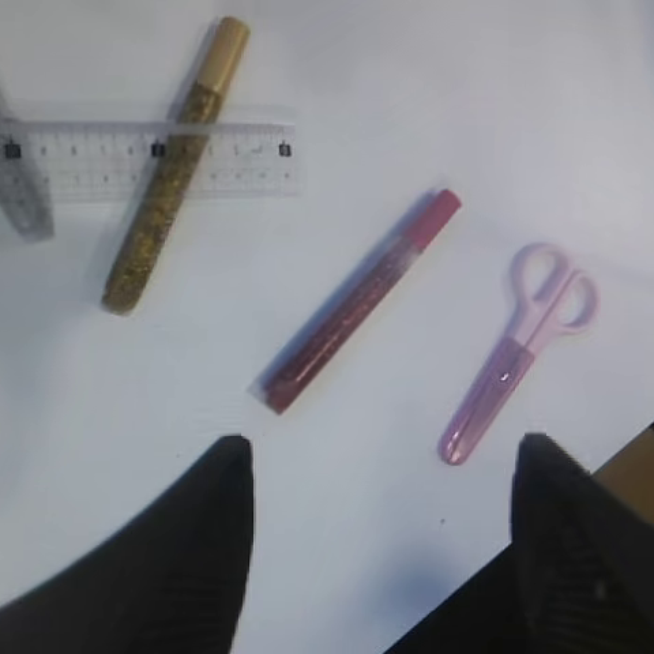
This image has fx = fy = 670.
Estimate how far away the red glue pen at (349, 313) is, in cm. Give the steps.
Physical size ~ 12.7 cm
Endpoints: (266, 404), (456, 197)
Size in the image = sqrt((456 - 266)**2 + (404 - 197)**2) = 281 px
Depth = focal length * physical size / size in the image = 670 * 12.7 / 281 = 30.3 cm
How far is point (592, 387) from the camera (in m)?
0.355
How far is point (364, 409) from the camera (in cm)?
31.0
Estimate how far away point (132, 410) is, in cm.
27.5
